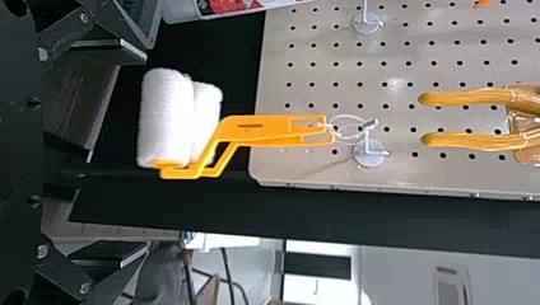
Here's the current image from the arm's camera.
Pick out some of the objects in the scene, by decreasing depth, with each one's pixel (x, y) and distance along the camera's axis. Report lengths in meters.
- metal pegboard hook: [366, 22], 0.355 m
- white pegboard: [313, 61], 0.354 m
- metal pegboard hook: [368, 151], 0.298 m
- yellow handled pliers: [517, 99], 0.220 m

